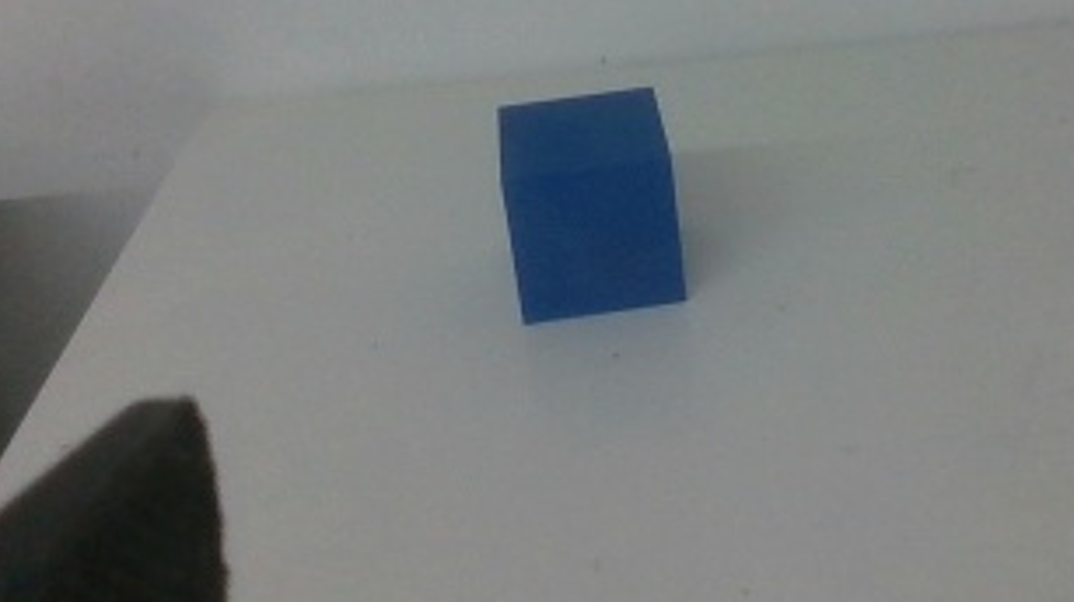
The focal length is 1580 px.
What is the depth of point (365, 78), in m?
0.670
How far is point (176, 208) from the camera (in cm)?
59.6
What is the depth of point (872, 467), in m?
0.408
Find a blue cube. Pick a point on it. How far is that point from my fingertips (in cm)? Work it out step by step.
Where the fingertips would meet: pixel (702, 504), depth ≈ 11.9 cm
Blue cube: pixel (585, 145), depth ≈ 48.1 cm
Forward = object depth - fingertip depth = 48.1 - 11.9 = 36.2 cm
Right of the fingertips ≈ -2.3 cm
Down from the fingertips ≈ -1.5 cm
Total distance = sqrt(forward^2 + right^2 + down^2) = sqrt(36.2^2 + (-2.3)^2 + (-1.5)^2) = 36.3 cm
